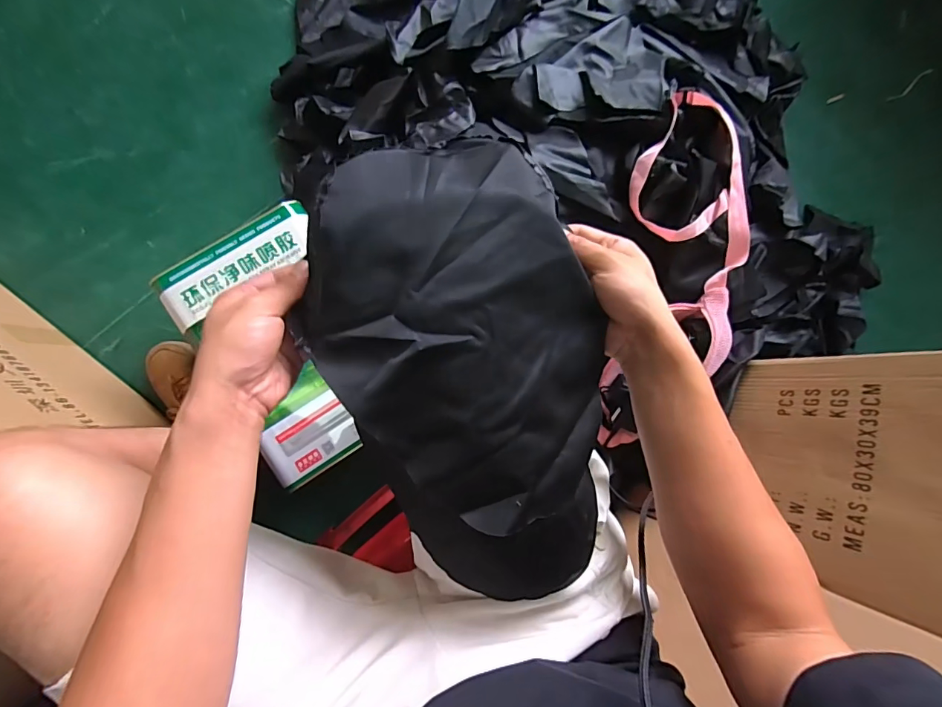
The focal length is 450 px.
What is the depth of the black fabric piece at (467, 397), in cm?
34.6
